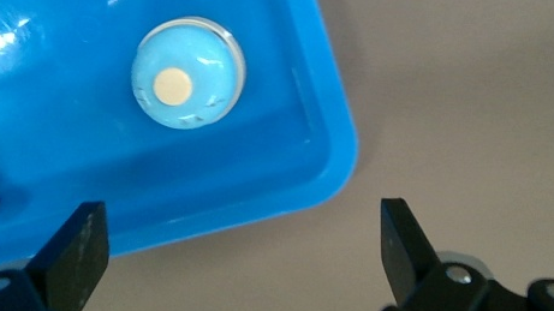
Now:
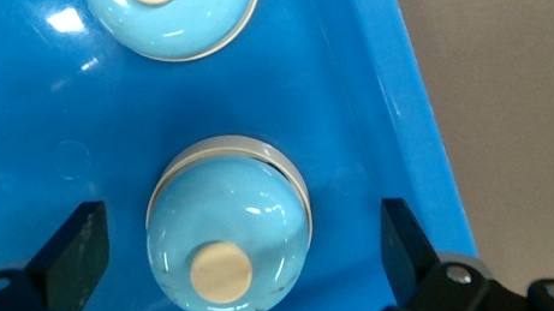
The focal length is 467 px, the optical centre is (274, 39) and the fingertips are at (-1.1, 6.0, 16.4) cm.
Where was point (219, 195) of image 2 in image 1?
[175, 43]
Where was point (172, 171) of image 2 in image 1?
[152, 34]
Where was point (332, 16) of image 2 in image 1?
out of view
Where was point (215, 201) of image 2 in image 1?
[173, 46]
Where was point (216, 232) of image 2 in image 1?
[172, 63]
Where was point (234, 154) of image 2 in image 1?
[193, 24]
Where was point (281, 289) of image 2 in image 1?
[213, 106]
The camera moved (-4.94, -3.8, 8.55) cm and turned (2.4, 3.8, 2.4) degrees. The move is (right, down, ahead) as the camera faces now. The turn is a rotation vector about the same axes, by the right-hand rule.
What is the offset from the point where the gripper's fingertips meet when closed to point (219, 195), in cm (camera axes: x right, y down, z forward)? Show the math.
Match in image 1: (175, 43)
Lens distortion: small
Corrected for the turn = (175, 43) rotated by (-2.4, -3.8, -2.4) degrees = (143, 68)
Disparity in y = 68 - 195 = -127 px
Pixels from centre = 68 - 39 = 29 px
Depth = (focal length * move down - pixels from centre * move ahead) / disparity = (467 * (-3.8) - 29 * 8.55) / (-127) = (-1774.6 - 247.95) / (-127) = -2022.55 / (-127) = 15.9 cm
Right of the camera = (x - centre x) * depth / focal length = (219 - 274) * 15.9 / 467 = -1.9 cm
Down from the camera = (y - centre y) * depth / focal length = (195 - 39) * 15.9 / 467 = 5.3 cm
From the fingertips = (right, down, depth) - fingertips = (-1.9, 5.3, 15.9) - (-1.1, 6.0, 16.4) = (-0.8, -0.7, -0.5) cm
Between the fingers? yes
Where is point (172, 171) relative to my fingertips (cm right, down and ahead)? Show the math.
Match in image 1: (152, 34)
Lens distortion: small
Corrected for the turn = (152, 34) rotated by (-2.4, -3.8, -2.4) degrees = (118, 60)
Disparity in y = 60 - 171 = -111 px
Pixels from centre = 60 - 39 = 21 px
Depth = (focal length * move down - pixels from centre * move ahead) / disparity = (467 * (-3.8) - 21 * 8.55) / (-111) = (-1774.6 - 179.55) / (-111) = -1954.15 / (-111) = 17.6 cm
Right of the camera = (x - centre x) * depth / focal length = (172 - 274) * 17.6 / 467 = -3.8 cm
Down from the camera = (y - centre y) * depth / focal length = (171 - 39) * 17.6 / 467 = 5.0 cm
From the fingertips = (right, down, depth) - fingertips = (-3.8, 5.0, 17.6) - (-1.1, 6.0, 16.4) = (-2.7, -1.0, 1.2) cm
Between the fingers? maybe
